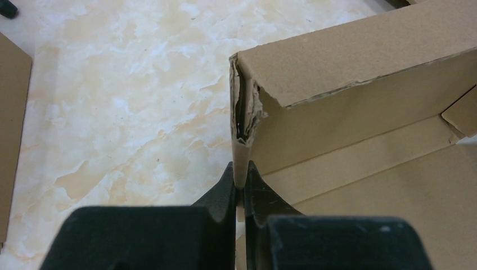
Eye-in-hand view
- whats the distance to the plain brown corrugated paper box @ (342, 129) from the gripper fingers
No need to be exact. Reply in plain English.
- From the fingertips, the distance to the plain brown corrugated paper box @ (342, 129) comes to 8 cm.
